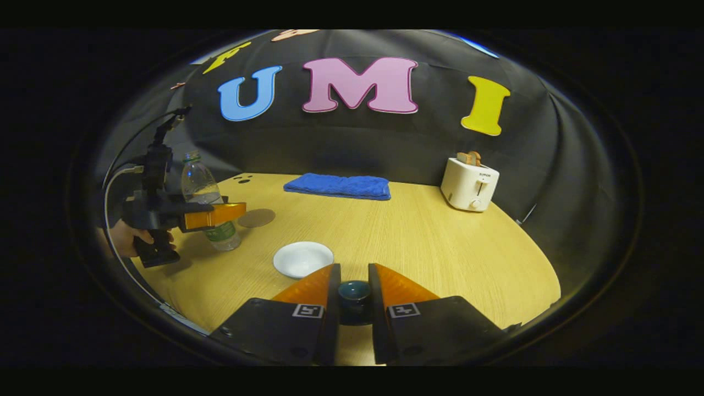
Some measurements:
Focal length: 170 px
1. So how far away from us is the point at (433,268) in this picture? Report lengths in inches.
9.2 in
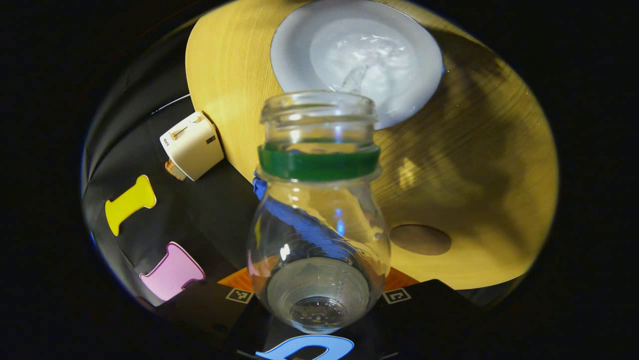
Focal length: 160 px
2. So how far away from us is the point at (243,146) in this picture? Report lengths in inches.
13.9 in
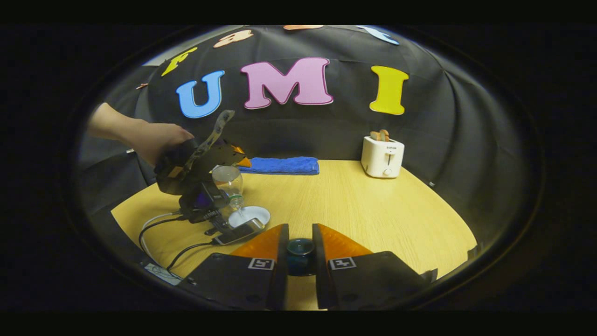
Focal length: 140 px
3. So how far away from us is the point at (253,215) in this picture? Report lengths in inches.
11.1 in
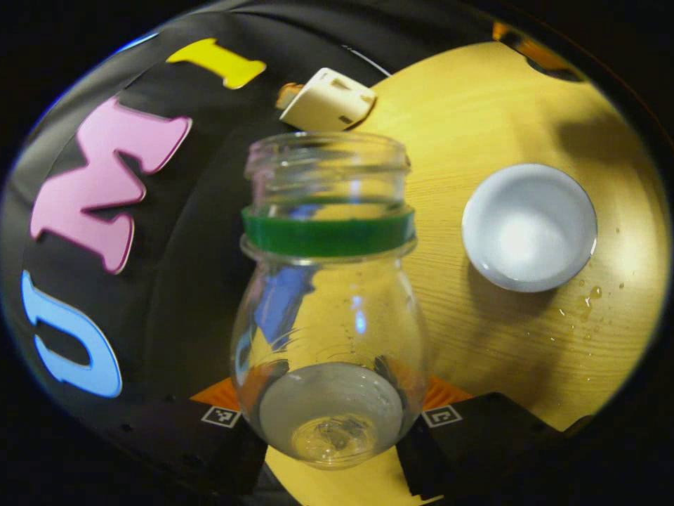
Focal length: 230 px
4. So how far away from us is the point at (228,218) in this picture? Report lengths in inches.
17.8 in
